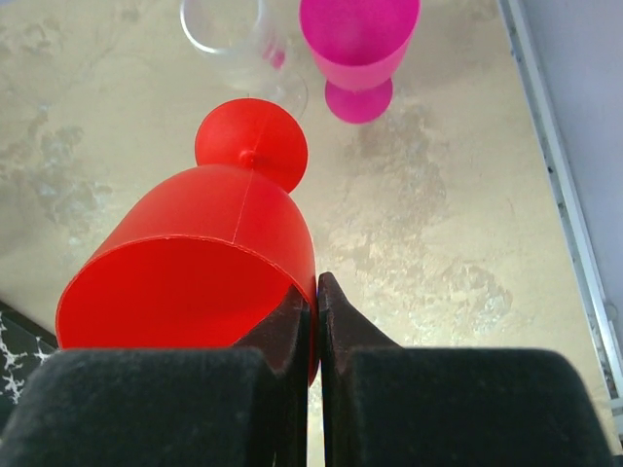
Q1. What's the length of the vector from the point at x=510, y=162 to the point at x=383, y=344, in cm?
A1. Straight line: 40 cm.

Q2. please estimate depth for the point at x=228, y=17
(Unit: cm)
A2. The camera is 27 cm from the point at x=228, y=17.

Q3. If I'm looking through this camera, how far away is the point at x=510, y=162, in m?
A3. Maybe 0.41 m.

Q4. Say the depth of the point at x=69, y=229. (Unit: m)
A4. Approximately 0.47 m.

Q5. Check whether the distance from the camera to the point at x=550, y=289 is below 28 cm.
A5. Nope

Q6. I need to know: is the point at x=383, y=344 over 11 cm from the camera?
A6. Nope

